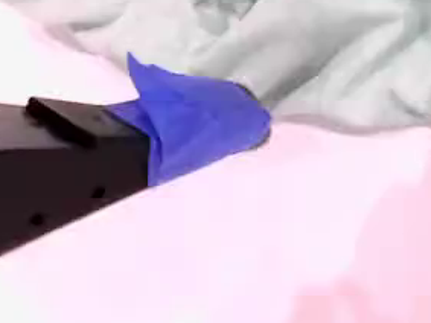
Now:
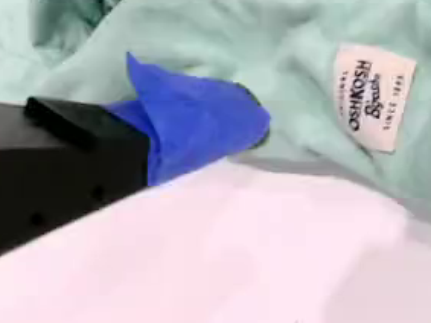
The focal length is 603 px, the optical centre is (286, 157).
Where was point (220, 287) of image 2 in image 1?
[394, 268]
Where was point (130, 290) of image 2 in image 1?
[287, 263]
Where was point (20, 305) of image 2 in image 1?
[165, 271]
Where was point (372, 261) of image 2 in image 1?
out of view
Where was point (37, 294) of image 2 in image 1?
[182, 262]
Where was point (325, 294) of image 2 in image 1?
out of view
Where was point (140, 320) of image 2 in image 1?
[302, 295]
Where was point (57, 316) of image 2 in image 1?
[207, 284]
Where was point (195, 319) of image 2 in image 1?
[366, 298]
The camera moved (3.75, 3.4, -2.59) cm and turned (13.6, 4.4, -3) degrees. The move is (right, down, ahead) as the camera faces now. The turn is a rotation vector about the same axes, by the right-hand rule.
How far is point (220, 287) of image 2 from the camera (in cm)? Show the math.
Same point in image 1: (394, 268)
Lens distortion: small
With the camera's turn undone = (394, 268) rotated by (-13.6, -4.4, 3) degrees = (343, 429)
Disparity in y = 429 - 287 = 142 px
Pixels from centre = 429 - 157 = 272 px
Depth = (focal length * move down - pixels from centre * move ahead) / disparity = (603 * 3.4 - 272 * (-2.59)) / 142 = (2050.2 - (-704.48)) / 142 = 2754.68 / 142 = 19.4 cm
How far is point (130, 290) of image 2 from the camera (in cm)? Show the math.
Same point in image 1: (287, 263)
Lens distortion: small
With the camera's turn undone = (287, 263) rotated by (-13.6, -4.4, 3) degrees = (229, 419)
Disparity in y = 419 - 290 = 129 px
Pixels from centre = 419 - 157 = 262 px
Depth = (focal length * move down - pixels from centre * move ahead) / disparity = (603 * 3.4 - 262 * (-2.59)) / 129 = (2050.2 - (-678.58)) / 129 = 2728.78 / 129 = 21.2 cm
